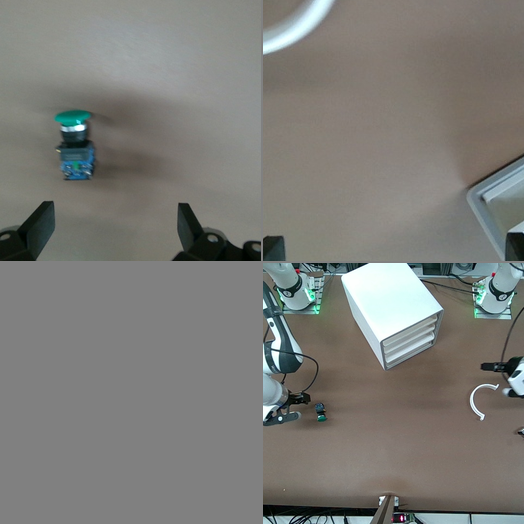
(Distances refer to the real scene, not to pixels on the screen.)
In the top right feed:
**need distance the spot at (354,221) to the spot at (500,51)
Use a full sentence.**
The vector from the spot at (354,221) to the spot at (500,51) has a length of 0.266 m.

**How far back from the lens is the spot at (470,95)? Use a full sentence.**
Relative to the camera, the spot at (470,95) sits at a depth of 0.397 m.

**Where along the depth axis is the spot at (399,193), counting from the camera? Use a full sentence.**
From the lens, the spot at (399,193) is about 0.460 m away.

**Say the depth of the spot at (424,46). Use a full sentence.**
The spot at (424,46) is at a depth of 0.347 m.

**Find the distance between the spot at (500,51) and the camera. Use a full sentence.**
The spot at (500,51) is at a depth of 0.372 m.

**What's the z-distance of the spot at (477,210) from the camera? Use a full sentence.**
Measured from the camera, the spot at (477,210) is 0.469 m away.

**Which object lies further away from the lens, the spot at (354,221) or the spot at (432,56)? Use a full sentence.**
Of the spot at (354,221) and the spot at (432,56), the one farther from the camera is the spot at (354,221).

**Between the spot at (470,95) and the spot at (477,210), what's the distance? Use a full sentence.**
Taking depth into account, the spot at (470,95) and the spot at (477,210) are 0.157 m apart.

